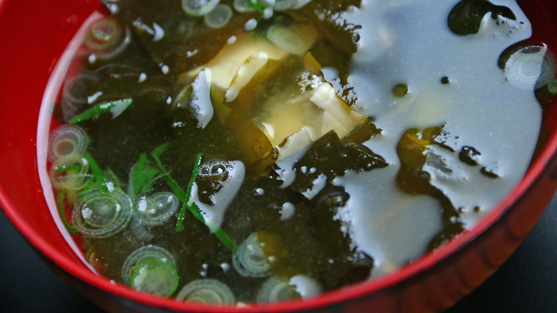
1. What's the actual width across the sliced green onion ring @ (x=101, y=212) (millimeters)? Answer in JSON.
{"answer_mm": 12}
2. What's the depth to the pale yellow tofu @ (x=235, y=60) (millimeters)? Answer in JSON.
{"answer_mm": 118}
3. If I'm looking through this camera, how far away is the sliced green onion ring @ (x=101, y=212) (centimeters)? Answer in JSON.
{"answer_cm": 10.5}
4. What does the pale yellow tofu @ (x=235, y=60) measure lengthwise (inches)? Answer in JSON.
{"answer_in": 0.8}
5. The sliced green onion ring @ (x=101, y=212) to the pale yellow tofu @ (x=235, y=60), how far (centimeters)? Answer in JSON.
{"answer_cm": 4.2}
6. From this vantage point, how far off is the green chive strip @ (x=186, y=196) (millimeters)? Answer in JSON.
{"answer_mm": 103}
